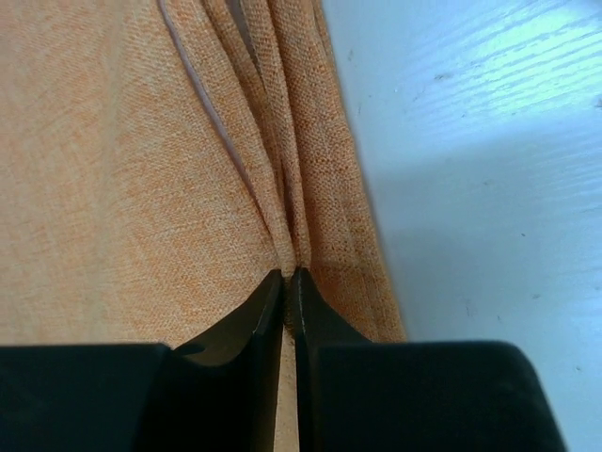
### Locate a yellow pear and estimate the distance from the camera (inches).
Not in the image

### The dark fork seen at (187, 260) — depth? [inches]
Not found

### How far from the cloth seen at (141, 169) is point (231, 275)? [inches]
2.7

### What's the depth of point (18, 185) in this frame? [inches]
10.0

### How far is point (314, 68) from me, looking through this camera? [inches]
5.4

